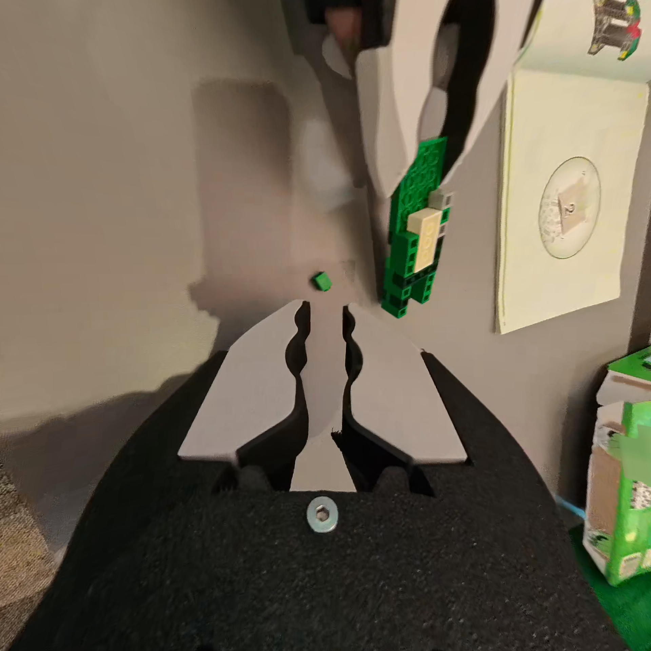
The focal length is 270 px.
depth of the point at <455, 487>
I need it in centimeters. Roughly 5.7 cm
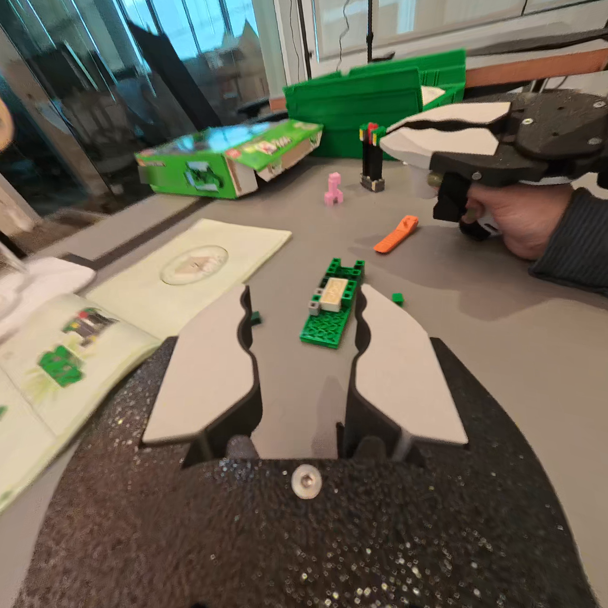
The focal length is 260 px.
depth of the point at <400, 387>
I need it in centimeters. Roughly 7.3 cm
